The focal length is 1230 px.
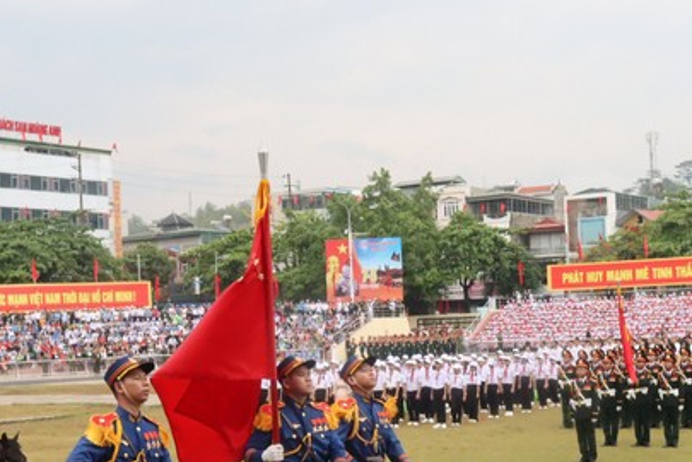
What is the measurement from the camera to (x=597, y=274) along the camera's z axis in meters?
63.9

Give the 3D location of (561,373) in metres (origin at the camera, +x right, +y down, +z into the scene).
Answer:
(5.11, 3.38, 28.80)

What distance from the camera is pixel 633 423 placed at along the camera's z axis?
1072 inches

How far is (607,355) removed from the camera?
26.1 meters

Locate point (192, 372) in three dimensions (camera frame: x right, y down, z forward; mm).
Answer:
(-1093, 1006, 8761)

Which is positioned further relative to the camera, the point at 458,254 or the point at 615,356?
the point at 458,254

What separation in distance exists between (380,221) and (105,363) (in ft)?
81.5

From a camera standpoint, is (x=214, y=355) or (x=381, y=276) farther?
(x=381, y=276)

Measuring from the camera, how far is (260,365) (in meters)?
8.91

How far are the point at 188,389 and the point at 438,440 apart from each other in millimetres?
18659

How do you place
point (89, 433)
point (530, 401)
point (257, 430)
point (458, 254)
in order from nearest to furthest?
point (89, 433) → point (257, 430) → point (530, 401) → point (458, 254)

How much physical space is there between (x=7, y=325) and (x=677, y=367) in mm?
47314

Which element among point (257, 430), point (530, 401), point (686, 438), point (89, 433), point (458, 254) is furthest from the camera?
point (458, 254)

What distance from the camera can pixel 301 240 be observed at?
7685cm

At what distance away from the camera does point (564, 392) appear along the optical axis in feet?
90.7

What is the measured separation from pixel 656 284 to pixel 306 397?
5619 centimetres

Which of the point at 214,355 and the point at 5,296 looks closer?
the point at 214,355

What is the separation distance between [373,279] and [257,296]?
55073 mm

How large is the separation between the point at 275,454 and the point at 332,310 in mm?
59038

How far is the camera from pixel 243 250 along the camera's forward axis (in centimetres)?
7999

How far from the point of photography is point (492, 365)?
108ft

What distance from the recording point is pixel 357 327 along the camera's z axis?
209ft

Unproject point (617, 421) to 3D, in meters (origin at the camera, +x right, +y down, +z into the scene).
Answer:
(5.38, 3.76, 23.89)
